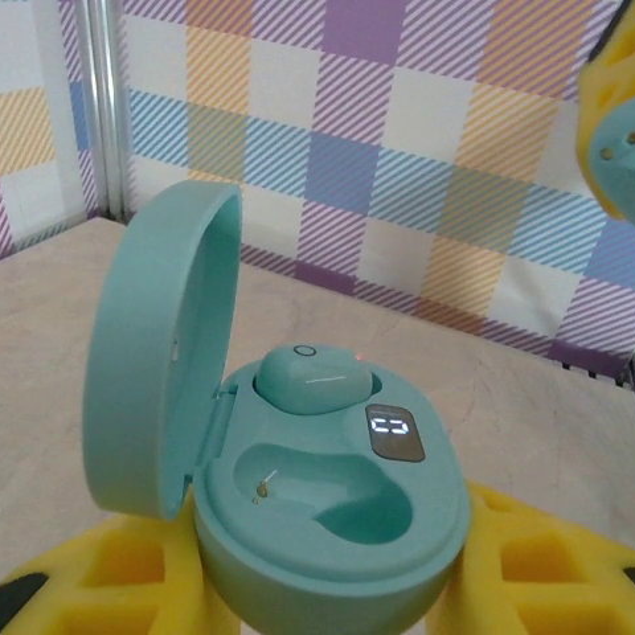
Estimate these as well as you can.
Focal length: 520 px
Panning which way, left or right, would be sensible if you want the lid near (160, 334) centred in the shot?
left

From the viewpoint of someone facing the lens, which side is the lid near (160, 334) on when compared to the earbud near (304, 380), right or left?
right

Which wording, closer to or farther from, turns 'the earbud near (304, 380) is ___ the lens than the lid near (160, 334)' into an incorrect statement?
closer to

